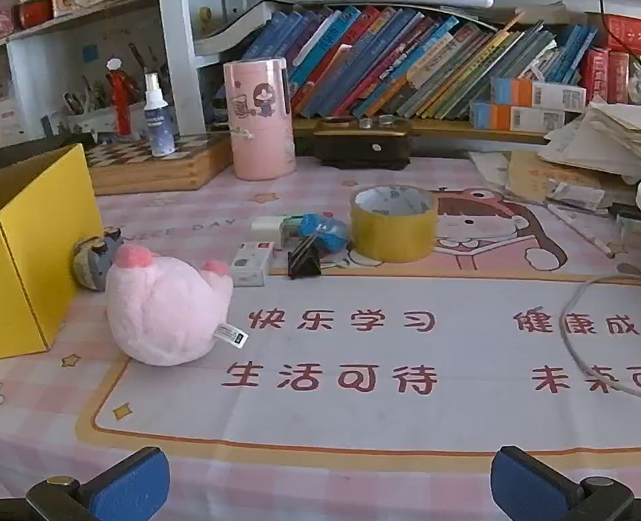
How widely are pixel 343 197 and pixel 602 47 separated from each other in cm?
52.5

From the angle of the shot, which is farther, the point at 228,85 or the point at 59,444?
the point at 228,85

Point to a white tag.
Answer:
[231,334]

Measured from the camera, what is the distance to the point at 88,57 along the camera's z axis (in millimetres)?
1034

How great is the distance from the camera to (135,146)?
75.4cm

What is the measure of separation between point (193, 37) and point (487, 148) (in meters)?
0.494

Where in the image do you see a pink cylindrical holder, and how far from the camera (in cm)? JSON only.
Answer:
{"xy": [257, 119], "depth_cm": 62.6}

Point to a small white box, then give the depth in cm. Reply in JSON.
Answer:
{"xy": [253, 263], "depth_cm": 41.9}

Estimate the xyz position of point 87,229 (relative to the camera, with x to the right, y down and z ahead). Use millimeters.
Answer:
(-239, -38, 479)

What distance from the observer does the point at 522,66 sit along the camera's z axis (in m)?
0.710

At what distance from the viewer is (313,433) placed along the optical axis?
0.265 metres

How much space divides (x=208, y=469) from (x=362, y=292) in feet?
0.633

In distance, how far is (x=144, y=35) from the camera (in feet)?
3.254

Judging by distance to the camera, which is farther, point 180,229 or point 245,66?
point 245,66

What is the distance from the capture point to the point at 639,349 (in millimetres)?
303

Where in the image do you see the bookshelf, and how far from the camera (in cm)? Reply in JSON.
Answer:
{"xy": [447, 55], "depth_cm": 73.4}

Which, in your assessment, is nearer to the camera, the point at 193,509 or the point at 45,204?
the point at 193,509

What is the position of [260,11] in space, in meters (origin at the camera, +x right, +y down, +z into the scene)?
(-0.092, -0.393, 0.712)

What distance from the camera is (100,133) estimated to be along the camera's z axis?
92.6 centimetres

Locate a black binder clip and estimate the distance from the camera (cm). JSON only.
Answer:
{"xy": [304, 263], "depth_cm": 41.3}

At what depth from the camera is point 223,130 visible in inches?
30.62

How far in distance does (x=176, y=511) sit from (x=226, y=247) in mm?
284
